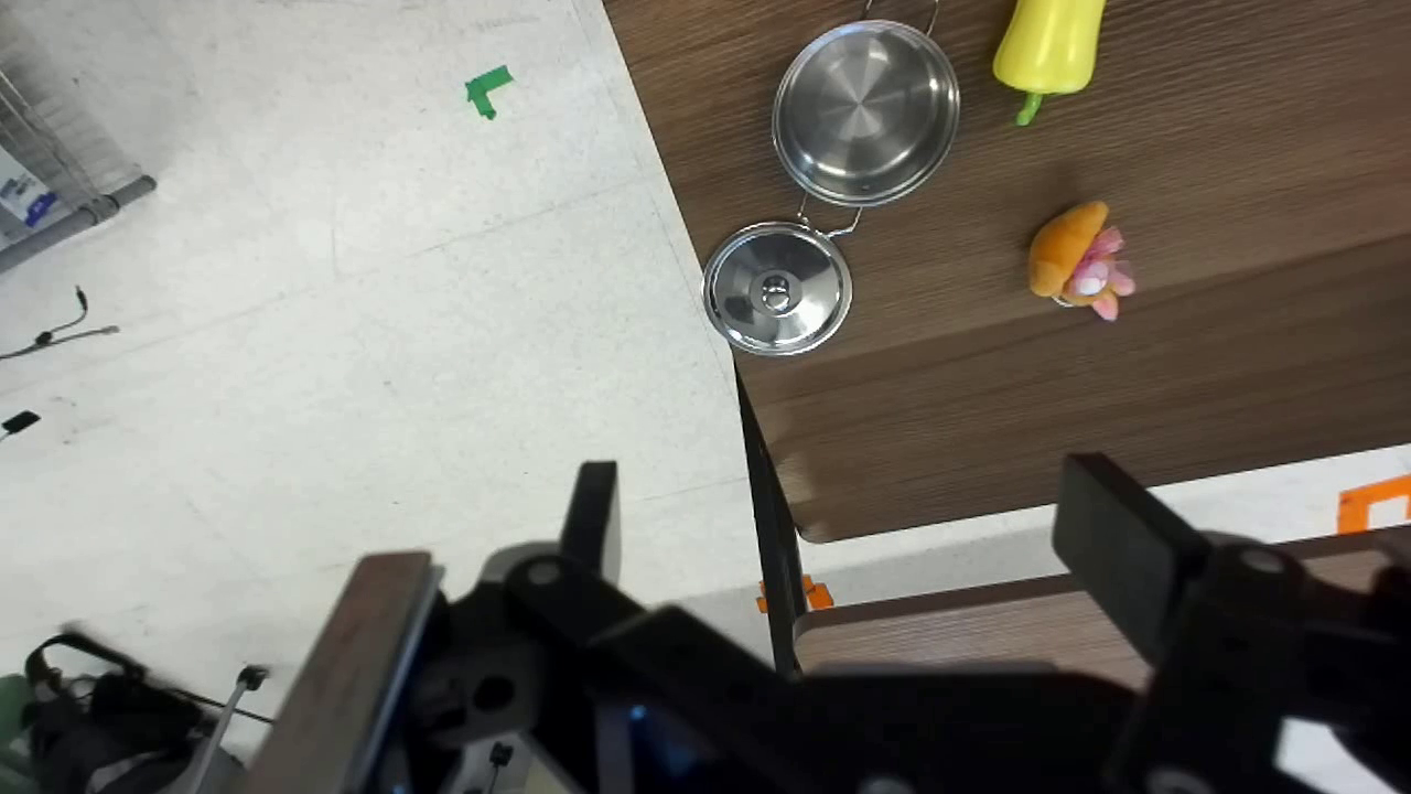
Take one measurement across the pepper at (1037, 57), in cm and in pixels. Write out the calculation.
True span ≈ 5.0 cm
Edge pixels: (998, 51), (1093, 67)
Span in pixels = √((1093 − 998)² + (67 − 51)²) = 96 px
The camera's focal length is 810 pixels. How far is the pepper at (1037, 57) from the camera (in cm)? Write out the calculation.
Depth = focal length × true span ÷ span in pixels = 810 × 5.0 ÷ 96 = 42.2 cm
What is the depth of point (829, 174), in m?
0.493
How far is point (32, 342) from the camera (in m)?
1.583
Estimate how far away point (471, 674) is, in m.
0.111
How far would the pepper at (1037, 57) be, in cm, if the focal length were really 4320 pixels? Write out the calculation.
Depth = focal length × true span ÷ span in pixels = 4320 × 5.0 ÷ 96 = 225.0 cm
